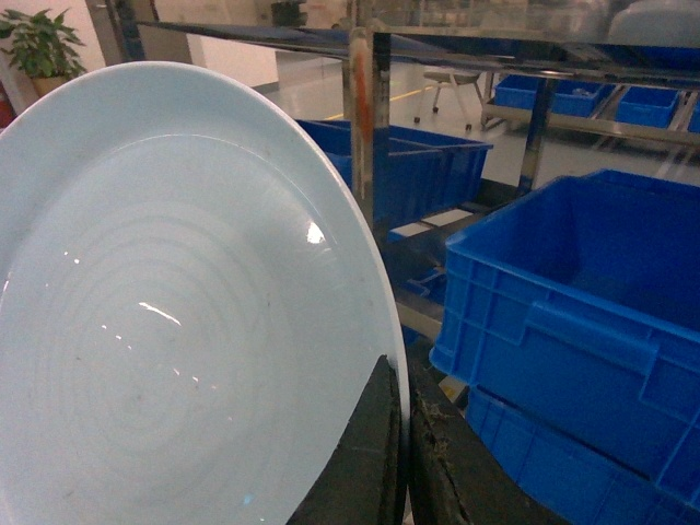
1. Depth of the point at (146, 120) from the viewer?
Around 13.2 cm.
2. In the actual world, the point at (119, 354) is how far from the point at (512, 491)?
My estimate is 12.1 cm.
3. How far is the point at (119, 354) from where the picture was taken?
Its depth is about 13.6 cm.
